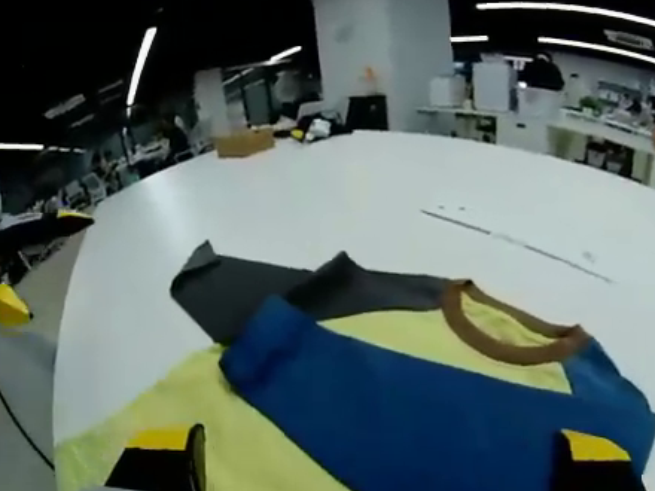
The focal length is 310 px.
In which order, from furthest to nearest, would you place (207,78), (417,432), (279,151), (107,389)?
(207,78) → (279,151) → (107,389) → (417,432)

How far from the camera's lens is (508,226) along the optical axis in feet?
1.274

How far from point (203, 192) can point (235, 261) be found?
493mm

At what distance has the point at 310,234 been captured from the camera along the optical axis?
0.454 meters

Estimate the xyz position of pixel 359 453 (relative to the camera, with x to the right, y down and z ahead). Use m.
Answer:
(0.016, 0.124, 0.160)

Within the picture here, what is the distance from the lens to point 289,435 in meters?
0.179

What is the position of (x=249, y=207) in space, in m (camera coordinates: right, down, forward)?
(-0.157, -0.077, 0.619)

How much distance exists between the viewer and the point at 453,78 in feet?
7.270

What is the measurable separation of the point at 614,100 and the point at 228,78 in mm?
6372

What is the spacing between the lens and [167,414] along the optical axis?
205 mm

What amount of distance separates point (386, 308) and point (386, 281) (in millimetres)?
43

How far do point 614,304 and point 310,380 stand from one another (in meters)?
0.304

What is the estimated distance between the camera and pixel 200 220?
61.2cm

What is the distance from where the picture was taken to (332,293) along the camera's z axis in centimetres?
31.1

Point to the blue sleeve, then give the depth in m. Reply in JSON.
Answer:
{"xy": [459, 424], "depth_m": 0.161}

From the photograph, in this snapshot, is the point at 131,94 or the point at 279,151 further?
the point at 131,94

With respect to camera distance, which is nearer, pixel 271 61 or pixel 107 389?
pixel 107 389

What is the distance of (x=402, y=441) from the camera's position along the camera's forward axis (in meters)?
0.160
